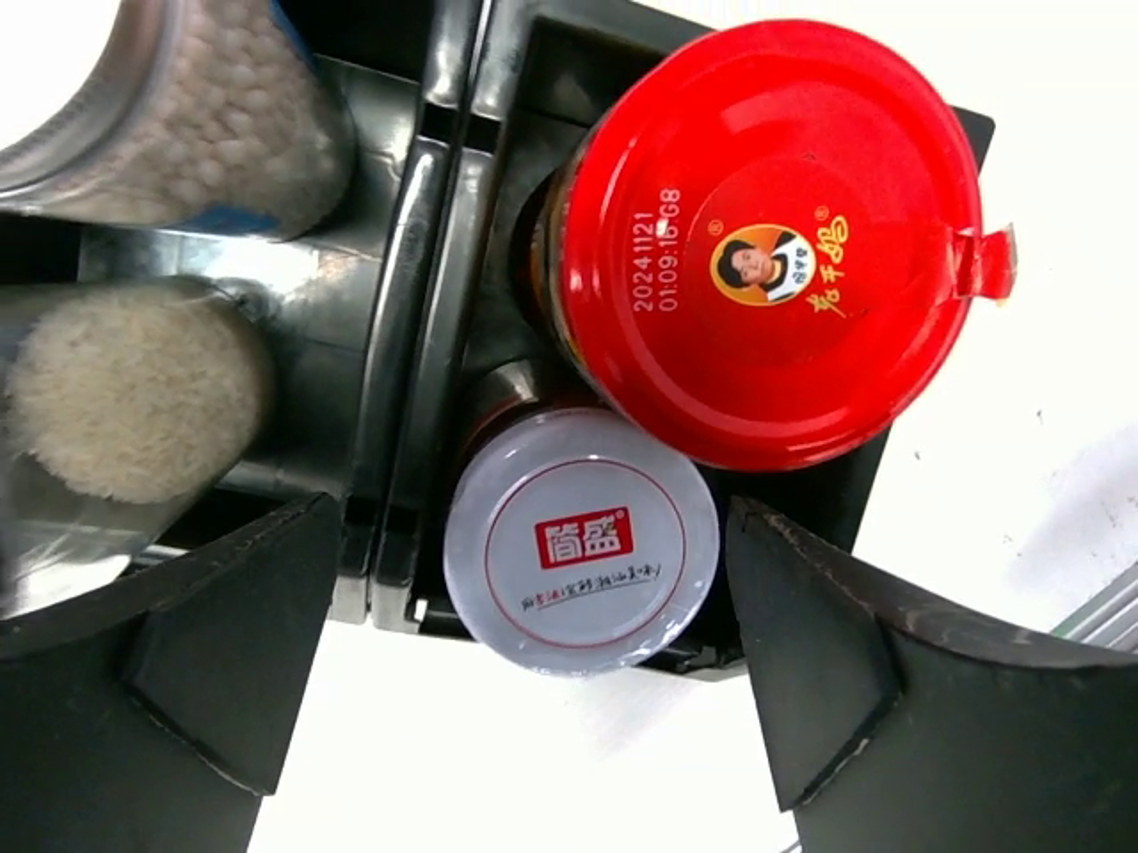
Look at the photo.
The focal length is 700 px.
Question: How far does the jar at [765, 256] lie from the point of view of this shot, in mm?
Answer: 100 mm

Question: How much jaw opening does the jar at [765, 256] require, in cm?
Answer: 6.4 cm

